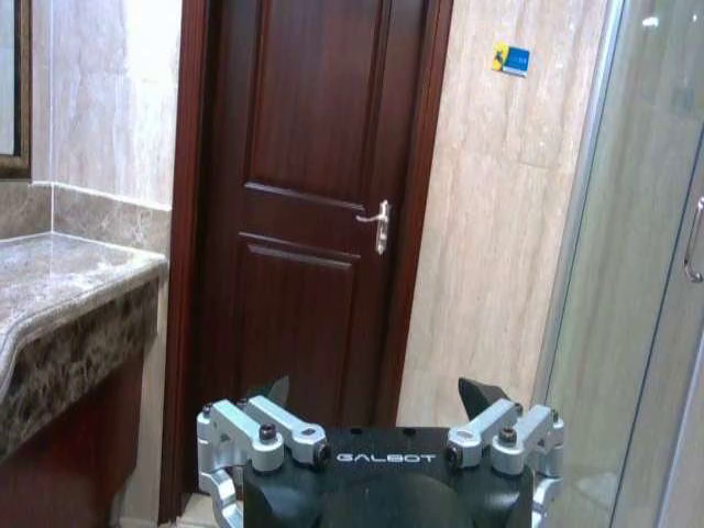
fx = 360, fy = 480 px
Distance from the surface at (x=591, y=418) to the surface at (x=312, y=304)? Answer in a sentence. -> The surface at (x=312, y=304) and the surface at (x=591, y=418) are 89.5 cm apart.
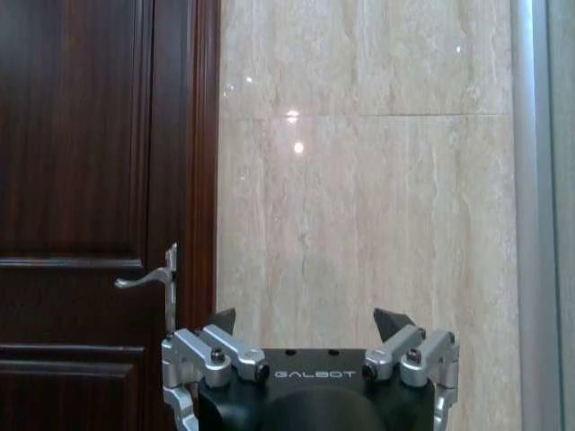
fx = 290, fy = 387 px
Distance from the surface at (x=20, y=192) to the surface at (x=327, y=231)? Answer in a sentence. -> The surface at (x=327, y=231) and the surface at (x=20, y=192) are 66.3 cm apart.
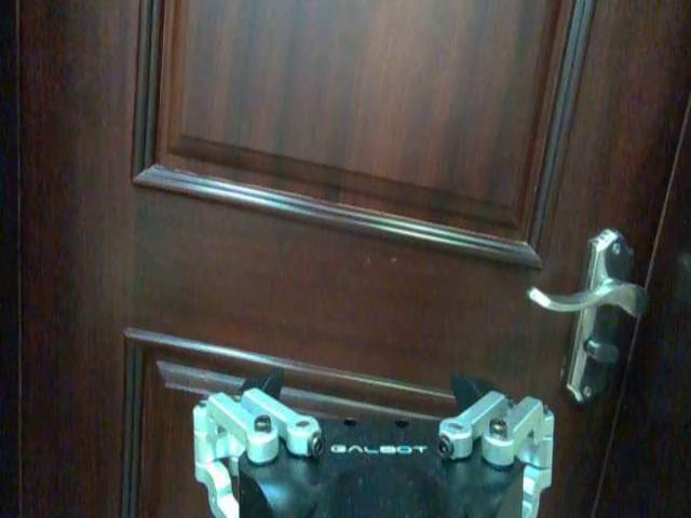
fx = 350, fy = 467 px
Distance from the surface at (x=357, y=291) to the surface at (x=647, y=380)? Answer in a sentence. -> The surface at (x=647, y=380) and the surface at (x=357, y=291) are 29.7 cm apart.
